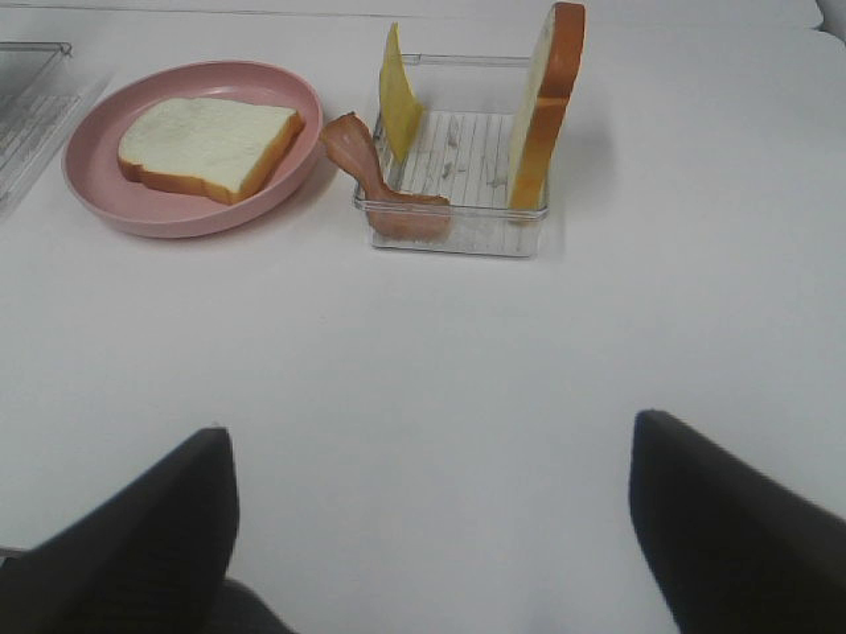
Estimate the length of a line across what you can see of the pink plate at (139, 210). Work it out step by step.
Actual size ≈ 20.0 cm
Edge pixels: (69, 186), (322, 113)
Size in the image = √((322 - 69)² + (186 - 113)²) = 263 px
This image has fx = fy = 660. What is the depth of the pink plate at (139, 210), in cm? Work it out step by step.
Depth = focal length · actual size / size in the image = 660 · 20.0 / 263 = 50.2 cm
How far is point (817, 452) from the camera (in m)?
0.366
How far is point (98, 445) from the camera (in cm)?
38.9
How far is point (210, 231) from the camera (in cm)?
48.3
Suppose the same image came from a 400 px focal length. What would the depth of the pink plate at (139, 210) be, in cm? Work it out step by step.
Depth = focal length · actual size / size in the image = 400 · 20.0 / 263 = 30.4 cm
